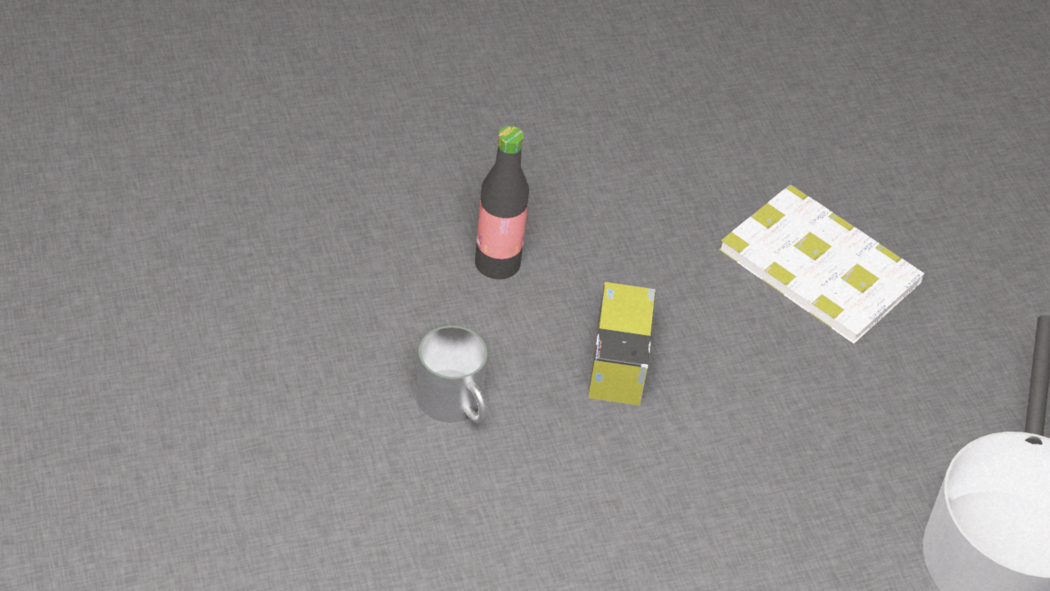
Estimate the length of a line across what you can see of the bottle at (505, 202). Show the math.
Real size ~ 5.7 cm
Endpoints: (481, 200), (526, 205)
Apparent size = sqrt((526 - 481)**2 + (205 - 200)**2) = 45 px
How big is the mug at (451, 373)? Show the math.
Real size ~ 11.6 cm
Endpoints: (451, 326), (451, 422)
Apparent size = 422 - 326 = 96 px
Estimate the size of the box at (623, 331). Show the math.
Real size ~ 14.6 cm
Endpoints: (615, 401), (630, 285)
Apparent size = sqrt((630 - 615)**2 + (401 - 285)**2) = 117 px
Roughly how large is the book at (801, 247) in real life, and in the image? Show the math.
Real size ~ 22.7 cm
Endpoints: (753, 214), (890, 309)
Apparent size = sqrt((890 - 753)**2 + (309 - 214)**2) = 167 px
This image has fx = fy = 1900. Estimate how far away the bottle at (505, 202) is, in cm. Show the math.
Distance from the camera = focal length * real size / apparent size = 1900 * 5.7 / 45 = 240.7 cm
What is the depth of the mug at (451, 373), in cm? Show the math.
Distance from the camera = focal length * real size / apparent size = 1900 * 11.6 / 96 = 229.6 cm
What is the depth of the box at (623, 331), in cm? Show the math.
Distance from the camera = focal length * real size / apparent size = 1900 * 14.6 / 117 = 237.1 cm
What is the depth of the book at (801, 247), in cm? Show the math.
Distance from the camera = focal length * real size / apparent size = 1900 * 22.7 / 167 = 258.3 cm
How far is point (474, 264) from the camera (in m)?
2.477
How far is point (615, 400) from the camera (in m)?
2.344
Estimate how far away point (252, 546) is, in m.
2.166
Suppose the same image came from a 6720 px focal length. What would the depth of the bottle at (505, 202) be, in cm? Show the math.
Distance from the camera = focal length * real size / apparent size = 6720 * 5.7 / 45 = 851.2 cm
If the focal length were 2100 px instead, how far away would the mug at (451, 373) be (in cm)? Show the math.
Distance from the camera = focal length * real size / apparent size = 2100 * 11.6 / 96 = 253.8 cm
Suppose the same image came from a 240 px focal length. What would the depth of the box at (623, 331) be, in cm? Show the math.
Distance from the camera = focal length * real size / apparent size = 240 * 14.6 / 117 = 29.9 cm
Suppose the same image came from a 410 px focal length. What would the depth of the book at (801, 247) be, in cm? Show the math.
Distance from the camera = focal length * real size / apparent size = 410 * 22.7 / 167 = 55.7 cm
